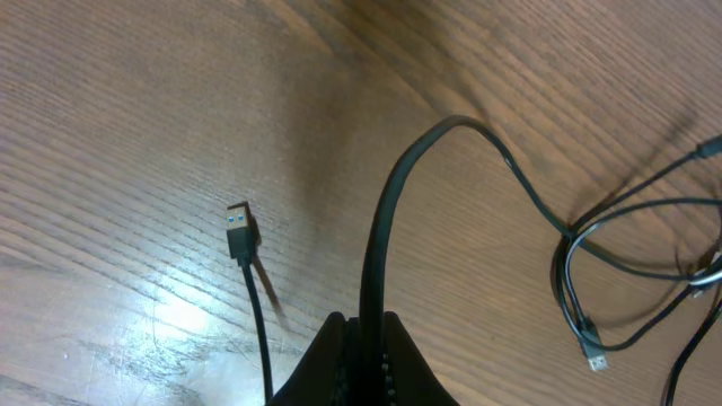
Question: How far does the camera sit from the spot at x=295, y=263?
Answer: 234mm

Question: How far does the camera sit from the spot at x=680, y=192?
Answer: 309mm

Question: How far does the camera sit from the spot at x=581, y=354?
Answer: 297mm

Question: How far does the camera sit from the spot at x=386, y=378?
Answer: 71mm

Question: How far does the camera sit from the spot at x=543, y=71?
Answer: 267mm

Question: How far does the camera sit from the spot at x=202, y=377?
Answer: 226mm

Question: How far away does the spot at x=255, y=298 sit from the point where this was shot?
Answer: 230mm

